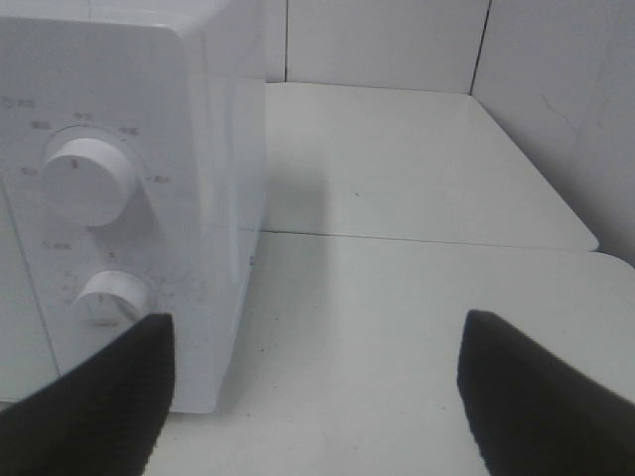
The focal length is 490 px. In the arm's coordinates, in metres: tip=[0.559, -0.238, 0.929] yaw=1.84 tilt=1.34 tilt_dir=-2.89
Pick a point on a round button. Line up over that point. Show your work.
Round button: at (89, 178)
Where the gripper would land: below the picture
Gap right in the picture ≈ -0.094 m
Gap up in the picture ≈ 0.109 m
Picture right, in the arm's axes = (cos(yaw), sin(yaw)) = (cos(1.84), sin(1.84)) = (-0.266, 0.964)
Picture up, in the arm's axes = (-sin(yaw), cos(yaw)) = (-0.964, -0.266)
Move = gap right × picture right + gap up × picture up = -0.094 × (-0.266, 0.964) + 0.109 × (-0.964, -0.266) = (-0.080, -0.120) m
Goal = tip + move = (0.559, -0.238) + (-0.080, -0.120) = (0.479, -0.358) m
Length of the move = √((-0.080)² + (-0.120)²) = 0.144 m
Lined up before the move (within 0.02 m)? 0.144 ≥ 0.02, so no
